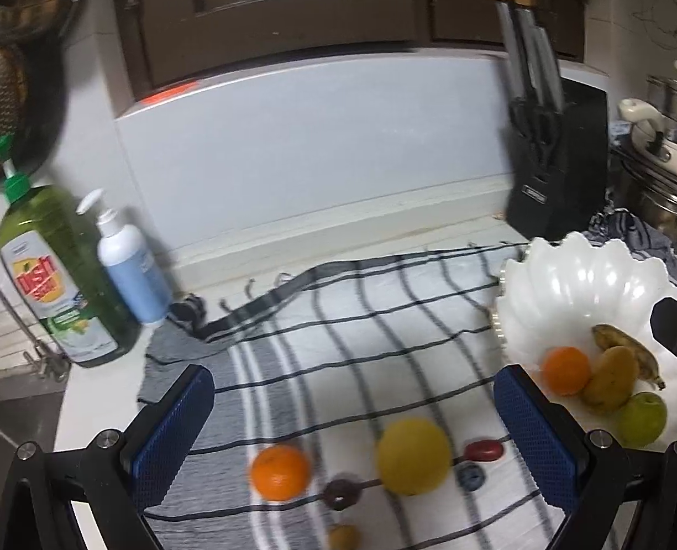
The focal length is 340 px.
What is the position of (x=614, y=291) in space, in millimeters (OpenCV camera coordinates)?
(327, 20, 307)

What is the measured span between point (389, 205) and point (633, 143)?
0.462 m

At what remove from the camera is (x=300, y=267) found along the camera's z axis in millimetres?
450

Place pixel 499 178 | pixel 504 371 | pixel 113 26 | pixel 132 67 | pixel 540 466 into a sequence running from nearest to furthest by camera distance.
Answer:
pixel 540 466 < pixel 504 371 < pixel 113 26 < pixel 132 67 < pixel 499 178

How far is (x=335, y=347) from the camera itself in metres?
0.345

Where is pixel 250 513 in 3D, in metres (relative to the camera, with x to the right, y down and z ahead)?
(-0.073, 0.192, 0.218)

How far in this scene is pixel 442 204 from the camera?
0.466 metres

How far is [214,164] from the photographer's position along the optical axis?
36.5cm

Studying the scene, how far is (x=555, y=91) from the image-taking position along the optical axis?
28.3 cm

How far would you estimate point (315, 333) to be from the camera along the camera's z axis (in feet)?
1.190

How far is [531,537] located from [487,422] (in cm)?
11.5

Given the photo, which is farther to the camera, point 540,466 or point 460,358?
point 460,358

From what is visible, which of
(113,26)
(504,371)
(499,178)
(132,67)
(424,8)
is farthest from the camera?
(499,178)

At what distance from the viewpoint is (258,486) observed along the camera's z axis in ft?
0.693

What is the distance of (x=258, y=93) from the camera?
0.329 meters

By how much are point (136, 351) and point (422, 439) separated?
13.78 inches

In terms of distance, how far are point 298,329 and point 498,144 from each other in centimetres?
38.7

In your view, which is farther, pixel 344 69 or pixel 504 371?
pixel 344 69

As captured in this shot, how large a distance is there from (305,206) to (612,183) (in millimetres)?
542

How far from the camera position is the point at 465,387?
0.288 m

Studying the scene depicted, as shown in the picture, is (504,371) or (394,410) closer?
(504,371)

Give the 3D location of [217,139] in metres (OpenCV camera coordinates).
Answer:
(-0.139, -0.153, 0.349)

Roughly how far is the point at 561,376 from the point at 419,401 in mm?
131
